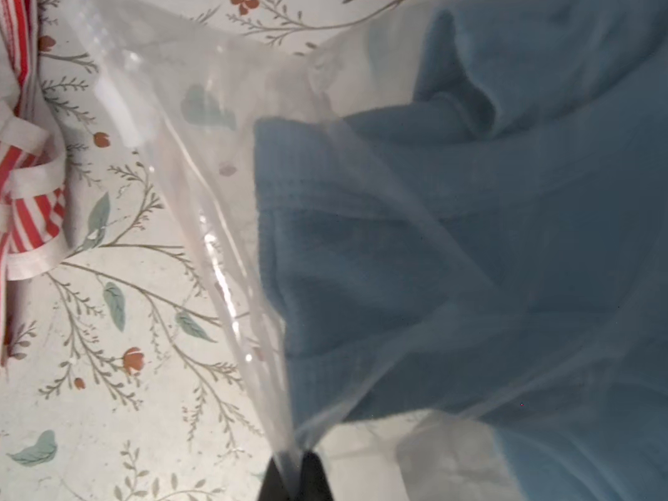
**Question:** Along the viewing direction, how far away is the spot at (618, 39), in centimeters? Digits only.
**Answer:** 18

**Question:** please estimate depth for the spot at (70, 398)
In centimeters, please. Digits only.
**Answer:** 20

**Question:** Report the depth value at the spot at (585, 70). In centimeters, please. Digits only.
**Answer:** 18

**Question:** Find out if the spot at (225, 346) is farther than 14 cm from the camera
**Answer:** yes

